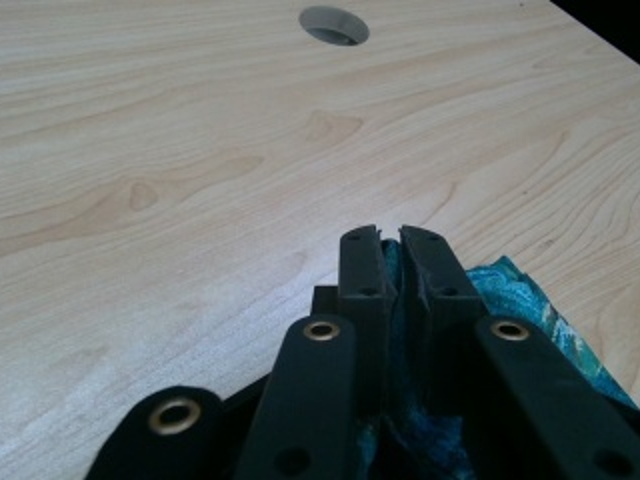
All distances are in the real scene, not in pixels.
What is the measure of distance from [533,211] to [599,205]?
49 mm

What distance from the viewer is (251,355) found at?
0.160m

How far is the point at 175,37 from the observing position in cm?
26.0

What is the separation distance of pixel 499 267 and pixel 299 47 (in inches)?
7.43

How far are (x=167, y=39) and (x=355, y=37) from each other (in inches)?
4.89

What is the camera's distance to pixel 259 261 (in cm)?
18.3

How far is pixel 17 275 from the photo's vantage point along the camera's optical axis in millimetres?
163

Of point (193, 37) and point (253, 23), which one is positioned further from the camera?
point (253, 23)

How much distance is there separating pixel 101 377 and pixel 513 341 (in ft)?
0.438

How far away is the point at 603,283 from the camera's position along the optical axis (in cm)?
21.1

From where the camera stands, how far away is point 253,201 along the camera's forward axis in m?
0.201

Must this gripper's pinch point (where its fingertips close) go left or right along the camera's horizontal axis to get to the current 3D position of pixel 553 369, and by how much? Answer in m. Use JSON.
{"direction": "right", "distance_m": 0.017}

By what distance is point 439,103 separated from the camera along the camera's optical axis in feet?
0.895

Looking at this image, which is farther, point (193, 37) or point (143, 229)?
point (193, 37)

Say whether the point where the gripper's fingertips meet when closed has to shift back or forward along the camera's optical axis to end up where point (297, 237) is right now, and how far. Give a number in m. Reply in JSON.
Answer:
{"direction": "forward", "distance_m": 0.081}

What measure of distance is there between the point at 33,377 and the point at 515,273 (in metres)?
0.181

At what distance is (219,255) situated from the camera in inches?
7.15

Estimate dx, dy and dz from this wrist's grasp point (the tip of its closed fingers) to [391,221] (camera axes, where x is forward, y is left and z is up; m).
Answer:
(0.097, -0.018, 0.017)

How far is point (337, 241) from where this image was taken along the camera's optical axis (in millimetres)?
196

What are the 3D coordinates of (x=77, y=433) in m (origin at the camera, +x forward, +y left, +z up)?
(0.137, 0.074, -0.059)

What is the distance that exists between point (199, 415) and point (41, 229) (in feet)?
0.491

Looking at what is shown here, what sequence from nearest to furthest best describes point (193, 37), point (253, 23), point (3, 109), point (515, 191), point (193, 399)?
point (193, 399) < point (3, 109) < point (515, 191) < point (193, 37) < point (253, 23)

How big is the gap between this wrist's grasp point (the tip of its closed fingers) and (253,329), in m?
0.072

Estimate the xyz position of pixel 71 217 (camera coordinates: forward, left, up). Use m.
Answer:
(0.180, 0.100, 0.009)

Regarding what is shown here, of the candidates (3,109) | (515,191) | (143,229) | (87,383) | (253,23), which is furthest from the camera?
(253,23)

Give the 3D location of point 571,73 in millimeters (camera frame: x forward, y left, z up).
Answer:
(332, -200, 133)

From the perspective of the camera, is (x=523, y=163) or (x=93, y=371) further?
(x=523, y=163)
